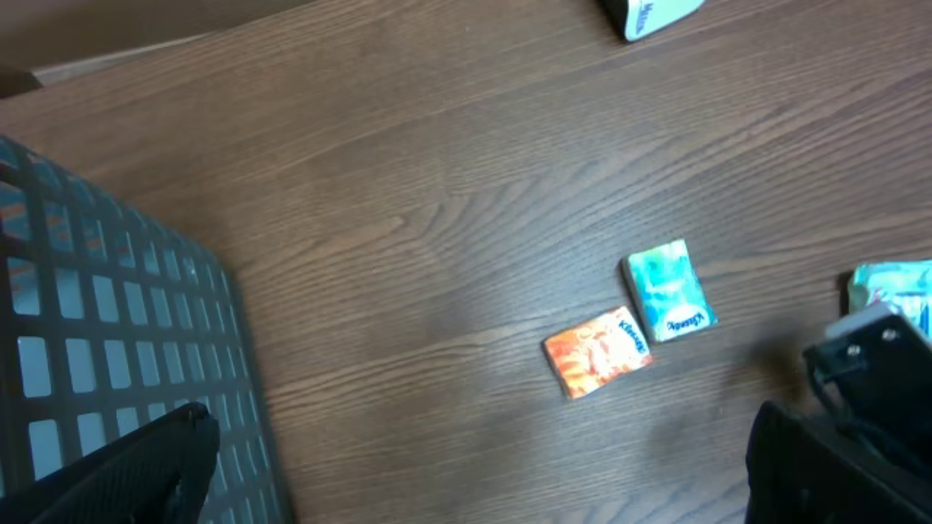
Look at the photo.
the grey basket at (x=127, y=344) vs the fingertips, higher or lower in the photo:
Higher.
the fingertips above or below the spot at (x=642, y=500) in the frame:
Above.
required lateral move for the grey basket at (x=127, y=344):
Left.
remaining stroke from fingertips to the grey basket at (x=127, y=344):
0.138 m.
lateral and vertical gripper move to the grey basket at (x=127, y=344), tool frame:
0.185 m left, then 0.080 m down.
